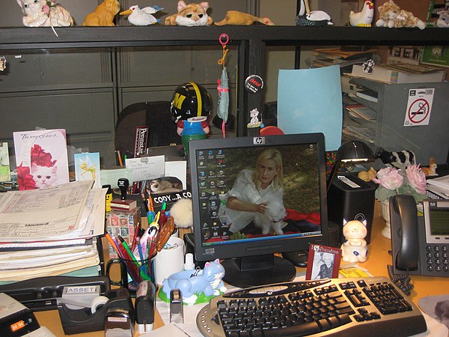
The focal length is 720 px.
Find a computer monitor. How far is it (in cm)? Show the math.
Pixel: (264, 199)
Edges: (233, 284), (279, 136)
Size in pixels = √((279 − 233)² + (284 − 136)²) = 155 px
Real size ≈ 43.5 cm
Depth = focal length × real size / size in pixels = 720 × 43.5 / 155 = 202.1 cm
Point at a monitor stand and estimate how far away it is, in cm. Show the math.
Pixel: (257, 270)
Edges: (225, 272), (295, 269)
Size in pixels = √((295 − 225)² + (272 − 269)²) = 70 px
Real size ≈ 20.2 cm
Depth = focal length × real size / size in pixels = 720 × 20.2 / 70 = 207.8 cm
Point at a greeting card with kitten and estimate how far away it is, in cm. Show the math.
Pixel: (41, 158)
Edges: (40, 188), (42, 129)
Size in pixels = √((42 − 40)² + (188 − 129)²) = 59 px
Real size ≈ 17.5 cm
Depth = focal length × real size / size in pixels = 720 × 17.5 / 59 = 213.6 cm
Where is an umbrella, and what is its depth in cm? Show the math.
Pixel: (223, 97)
Edges: (223, 133), (224, 67)
Size in pixels = √((224 − 223)² + (133 − 67)²) = 66 px
Real size ≈ 21.1 cm
Depth = focal length × real size / size in pixels = 720 × 21.1 / 66 = 230.2 cm
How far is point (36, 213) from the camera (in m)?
2.015
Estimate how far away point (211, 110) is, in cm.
240.4
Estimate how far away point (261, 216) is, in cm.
202.3
